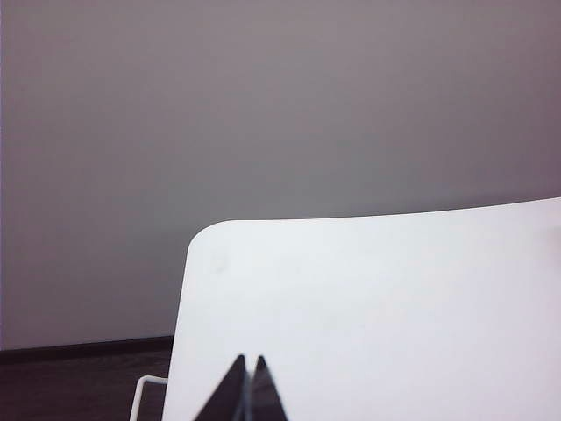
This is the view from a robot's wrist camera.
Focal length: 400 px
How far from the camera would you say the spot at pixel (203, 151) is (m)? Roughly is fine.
0.81 meters
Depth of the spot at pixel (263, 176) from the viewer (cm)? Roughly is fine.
85 centimeters
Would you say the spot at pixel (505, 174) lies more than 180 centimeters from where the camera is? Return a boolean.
false
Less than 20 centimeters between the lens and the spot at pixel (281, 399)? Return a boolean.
false
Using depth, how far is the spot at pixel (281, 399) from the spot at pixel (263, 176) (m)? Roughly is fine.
0.59 meters
